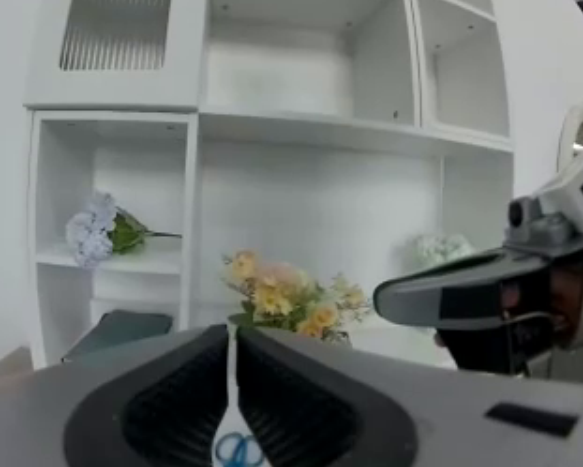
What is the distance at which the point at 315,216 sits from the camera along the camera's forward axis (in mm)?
736

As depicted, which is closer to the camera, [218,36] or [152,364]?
[152,364]

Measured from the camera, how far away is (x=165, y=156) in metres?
0.603

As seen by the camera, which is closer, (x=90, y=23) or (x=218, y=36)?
(x=90, y=23)

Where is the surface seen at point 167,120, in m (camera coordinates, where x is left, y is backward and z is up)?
(0.188, -0.382, 0.173)

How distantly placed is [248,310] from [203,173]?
34.5 cm

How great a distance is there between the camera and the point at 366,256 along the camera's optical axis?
79.5 cm

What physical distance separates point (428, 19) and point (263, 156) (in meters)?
0.545

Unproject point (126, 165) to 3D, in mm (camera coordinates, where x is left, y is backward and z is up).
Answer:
(389, -580, 154)

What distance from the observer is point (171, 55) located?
349mm

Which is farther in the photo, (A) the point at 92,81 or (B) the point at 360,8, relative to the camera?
(B) the point at 360,8

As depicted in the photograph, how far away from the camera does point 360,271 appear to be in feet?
2.616

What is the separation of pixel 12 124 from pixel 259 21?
716mm

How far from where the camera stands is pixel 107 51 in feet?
1.058

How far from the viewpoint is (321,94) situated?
69.1cm

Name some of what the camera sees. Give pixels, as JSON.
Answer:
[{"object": "scissors", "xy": [239, 454]}]

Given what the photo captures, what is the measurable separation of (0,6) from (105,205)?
0.766m

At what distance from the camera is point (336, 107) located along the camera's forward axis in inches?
27.87
